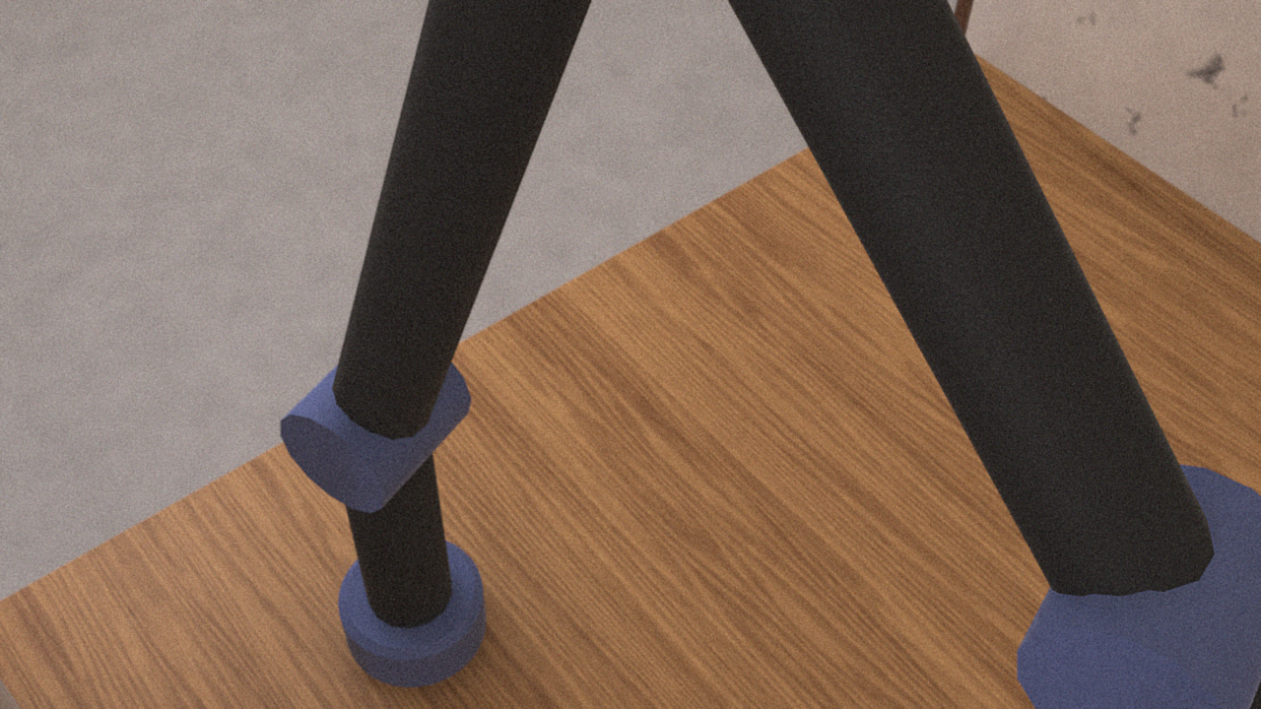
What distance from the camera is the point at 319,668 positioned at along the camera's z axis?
0.700 metres

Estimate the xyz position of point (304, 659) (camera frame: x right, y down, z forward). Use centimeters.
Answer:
(-16.0, 15.0, 70.3)

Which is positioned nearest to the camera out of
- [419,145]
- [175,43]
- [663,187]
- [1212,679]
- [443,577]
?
[1212,679]

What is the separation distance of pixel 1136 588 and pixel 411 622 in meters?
0.409

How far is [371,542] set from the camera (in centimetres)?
62.1

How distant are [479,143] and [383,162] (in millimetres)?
1515

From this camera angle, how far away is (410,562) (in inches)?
24.98

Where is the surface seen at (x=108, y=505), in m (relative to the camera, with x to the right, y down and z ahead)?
(-0.554, 0.161, 1.519)

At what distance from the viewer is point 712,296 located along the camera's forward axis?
864 millimetres

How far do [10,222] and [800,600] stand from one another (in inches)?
55.06

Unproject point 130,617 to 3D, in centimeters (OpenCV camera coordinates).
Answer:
(-25.0, 13.2, 71.6)

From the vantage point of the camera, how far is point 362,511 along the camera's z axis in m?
0.605

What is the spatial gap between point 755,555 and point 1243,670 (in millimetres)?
422

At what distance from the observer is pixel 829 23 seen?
292 millimetres

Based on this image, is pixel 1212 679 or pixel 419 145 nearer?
pixel 1212 679

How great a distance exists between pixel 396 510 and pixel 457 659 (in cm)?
11.8

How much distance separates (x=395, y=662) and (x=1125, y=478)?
0.427 metres

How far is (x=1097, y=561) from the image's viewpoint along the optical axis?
33.4 cm

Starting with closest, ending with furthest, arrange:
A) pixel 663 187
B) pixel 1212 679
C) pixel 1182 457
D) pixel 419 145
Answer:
pixel 1212 679
pixel 419 145
pixel 1182 457
pixel 663 187

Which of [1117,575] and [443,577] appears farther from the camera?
[443,577]

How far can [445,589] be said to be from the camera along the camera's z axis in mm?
674

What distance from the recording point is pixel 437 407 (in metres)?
0.574
